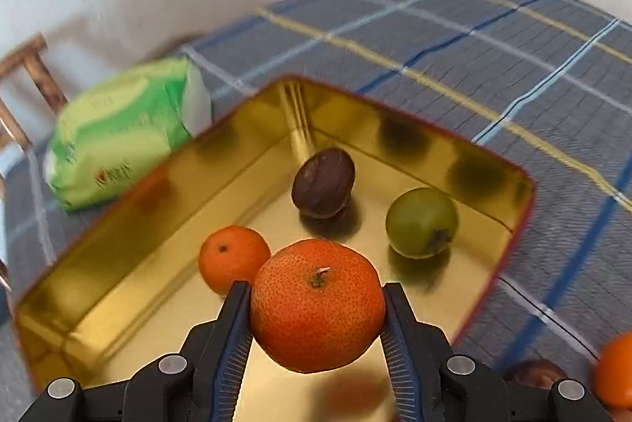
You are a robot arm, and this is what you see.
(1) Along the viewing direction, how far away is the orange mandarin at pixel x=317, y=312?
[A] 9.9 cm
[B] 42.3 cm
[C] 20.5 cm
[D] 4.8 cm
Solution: [A]
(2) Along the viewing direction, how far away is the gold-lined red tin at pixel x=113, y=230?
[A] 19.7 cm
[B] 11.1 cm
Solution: [A]
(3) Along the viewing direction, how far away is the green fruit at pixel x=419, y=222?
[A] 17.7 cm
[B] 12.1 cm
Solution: [A]
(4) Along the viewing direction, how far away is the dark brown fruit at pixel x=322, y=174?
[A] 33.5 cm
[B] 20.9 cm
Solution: [B]
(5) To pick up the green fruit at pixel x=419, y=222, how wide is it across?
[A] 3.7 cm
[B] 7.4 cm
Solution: [A]
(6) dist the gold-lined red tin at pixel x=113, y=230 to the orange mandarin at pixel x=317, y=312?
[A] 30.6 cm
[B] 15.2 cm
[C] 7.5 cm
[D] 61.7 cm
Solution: [B]
